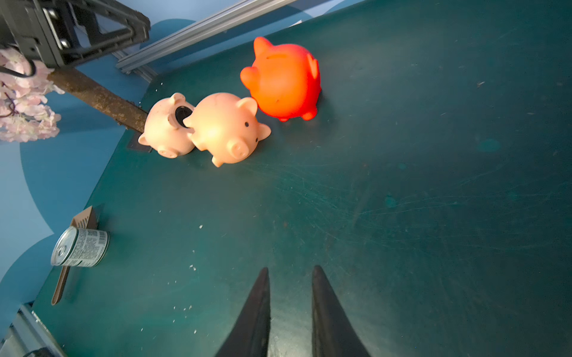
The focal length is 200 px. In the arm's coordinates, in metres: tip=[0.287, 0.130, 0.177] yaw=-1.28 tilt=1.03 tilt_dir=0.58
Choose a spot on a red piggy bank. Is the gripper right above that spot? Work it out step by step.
Red piggy bank: pixel (281, 79)
Spot straight below the gripper: (349, 285)
Offset right in the image ≈ -0.048 m
Offset up in the image ≈ 0.246 m
Image right, in the arm's axes = (cos(yaw), sin(yaw)) = (cos(-1.28), sin(-1.28)) = (0.287, -0.958)
Image up, in the arm's axes = (-sin(yaw), cos(yaw)) = (0.958, 0.287)
Move = offset right × image right + offset up × image up = -0.048 × (0.287, -0.958) + 0.246 × (0.958, 0.287) = (0.222, 0.117) m
New position = tip + move = (0.287, 0.130) + (0.222, 0.117) = (0.509, 0.247) m
Distance to move = √(0.222² + 0.117²) = 0.251 m
Lined up (within 0.02 m)? 0.251 ≥ 0.02, so no
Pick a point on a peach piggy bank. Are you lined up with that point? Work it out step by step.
Peach piggy bank: pixel (229, 131)
Spot straight below the gripper: (349, 285)
Offset right in the image ≈ -0.139 m
Offset up in the image ≈ 0.192 m
Image right, in the arm's axes = (cos(yaw), sin(yaw)) = (cos(-1.28), sin(-1.28)) = (0.287, -0.958)
Image up, in the arm's axes = (-sin(yaw), cos(yaw)) = (0.958, 0.287)
Move = offset right × image right + offset up × image up = -0.139 × (0.287, -0.958) + 0.192 × (0.958, 0.287) = (0.144, 0.188) m
New position = tip + move = (0.287, 0.130) + (0.144, 0.188) = (0.431, 0.318) m
Distance to move = √(0.144² + 0.188²) = 0.237 m
Lined up (within 0.02 m)? 0.237 ≥ 0.02, so no
